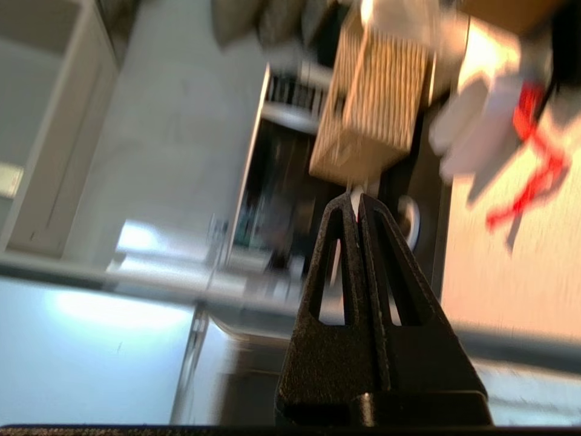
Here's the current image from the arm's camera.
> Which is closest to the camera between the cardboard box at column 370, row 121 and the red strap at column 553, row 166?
red strap
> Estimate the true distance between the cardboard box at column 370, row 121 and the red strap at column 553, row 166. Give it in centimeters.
37.4
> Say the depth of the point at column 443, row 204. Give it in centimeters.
60.7
